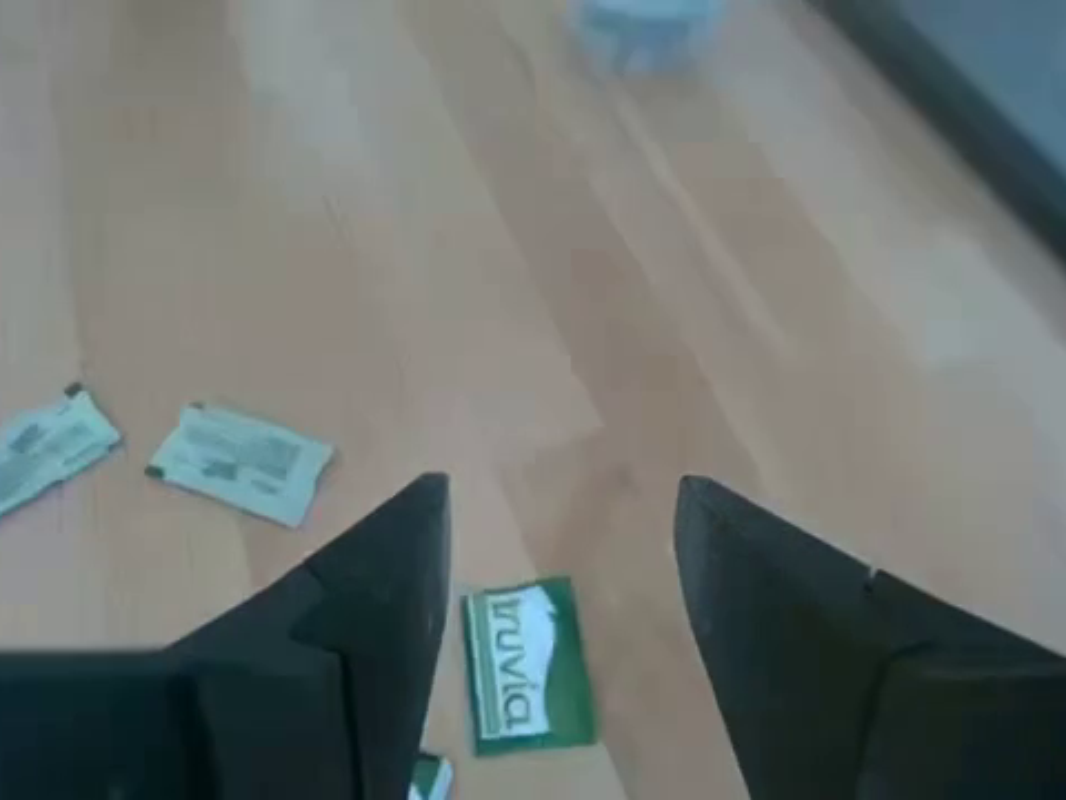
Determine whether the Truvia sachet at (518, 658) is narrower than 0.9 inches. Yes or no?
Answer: No
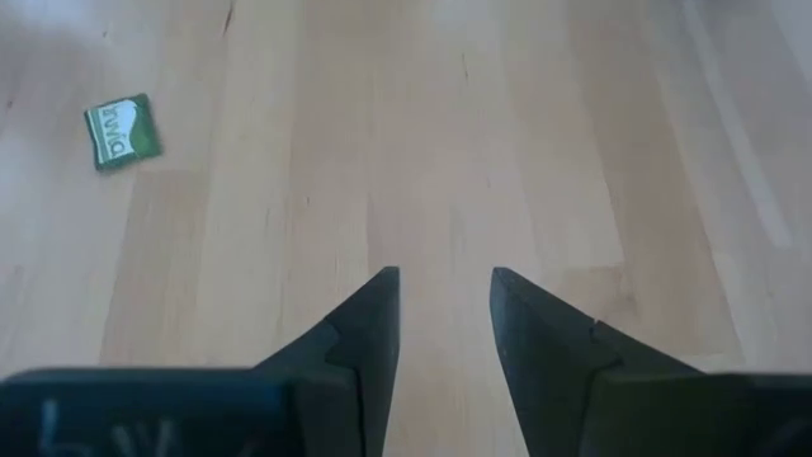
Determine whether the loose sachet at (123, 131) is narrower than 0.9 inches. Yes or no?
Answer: No
